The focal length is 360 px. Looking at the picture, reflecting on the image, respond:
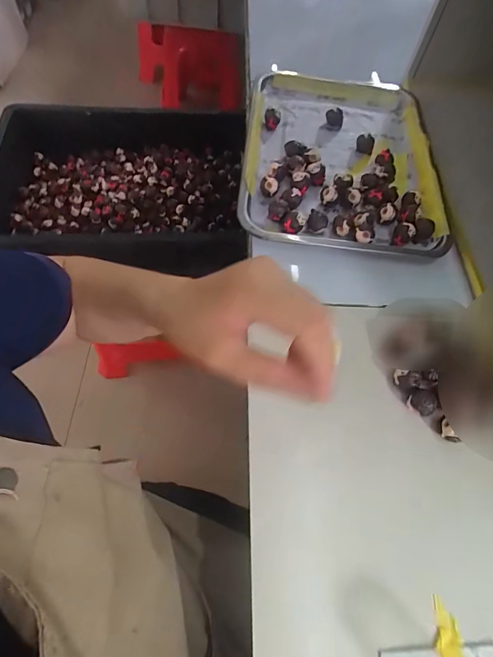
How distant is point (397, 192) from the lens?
47.6 cm

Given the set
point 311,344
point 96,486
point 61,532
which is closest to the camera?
point 311,344

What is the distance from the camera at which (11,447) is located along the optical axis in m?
0.21

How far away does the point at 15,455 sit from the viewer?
0.21 meters

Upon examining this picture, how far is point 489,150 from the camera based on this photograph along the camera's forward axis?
0.76 meters

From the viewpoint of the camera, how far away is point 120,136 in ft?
2.76

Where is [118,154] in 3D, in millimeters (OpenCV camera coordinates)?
(-303, -412, 853)

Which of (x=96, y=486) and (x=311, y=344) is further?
(x=96, y=486)

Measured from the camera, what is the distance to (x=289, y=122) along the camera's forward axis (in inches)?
21.75

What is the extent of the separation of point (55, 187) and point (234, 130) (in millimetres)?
424

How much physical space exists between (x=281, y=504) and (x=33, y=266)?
288mm

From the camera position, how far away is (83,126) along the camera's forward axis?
2.756ft

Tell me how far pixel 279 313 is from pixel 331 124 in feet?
1.64

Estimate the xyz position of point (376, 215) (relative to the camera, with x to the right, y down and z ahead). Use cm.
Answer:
(16.4, -14.2, 45.6)

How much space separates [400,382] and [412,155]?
37.5 cm

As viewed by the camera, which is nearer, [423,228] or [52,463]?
[52,463]

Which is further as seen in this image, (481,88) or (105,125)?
(105,125)

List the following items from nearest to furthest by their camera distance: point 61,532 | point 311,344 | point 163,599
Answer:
point 311,344, point 61,532, point 163,599

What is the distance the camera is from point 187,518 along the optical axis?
41.8 cm

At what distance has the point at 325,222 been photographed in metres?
0.43

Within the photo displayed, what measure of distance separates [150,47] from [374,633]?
2.43 metres

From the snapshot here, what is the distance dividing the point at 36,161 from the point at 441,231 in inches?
35.24

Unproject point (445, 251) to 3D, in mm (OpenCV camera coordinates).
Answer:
(241, -94, 437)
